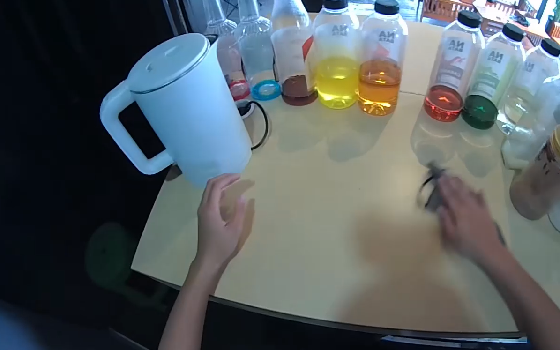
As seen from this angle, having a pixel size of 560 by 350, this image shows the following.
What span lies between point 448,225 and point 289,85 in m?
0.41

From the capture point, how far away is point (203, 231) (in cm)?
40.2

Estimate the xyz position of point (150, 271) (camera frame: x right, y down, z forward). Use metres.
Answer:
(-0.229, 0.155, 0.440)

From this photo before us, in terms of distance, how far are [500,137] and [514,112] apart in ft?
0.22

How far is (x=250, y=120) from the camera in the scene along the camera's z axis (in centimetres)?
61.2

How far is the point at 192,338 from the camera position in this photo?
0.34m

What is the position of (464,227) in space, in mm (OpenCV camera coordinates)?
(263, 74, 347)

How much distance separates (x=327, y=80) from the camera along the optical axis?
0.57 meters

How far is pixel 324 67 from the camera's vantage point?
54.5 cm

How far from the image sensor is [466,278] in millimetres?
331

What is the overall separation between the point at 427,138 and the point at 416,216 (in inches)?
6.96

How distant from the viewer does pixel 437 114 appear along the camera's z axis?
0.52m

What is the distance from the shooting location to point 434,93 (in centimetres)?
52.7

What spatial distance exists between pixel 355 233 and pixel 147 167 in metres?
0.36

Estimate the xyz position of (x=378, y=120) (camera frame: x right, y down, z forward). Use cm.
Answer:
(19.1, -11.0, 53.9)

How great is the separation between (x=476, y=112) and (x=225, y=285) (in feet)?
1.91

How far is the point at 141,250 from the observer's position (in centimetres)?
46.8
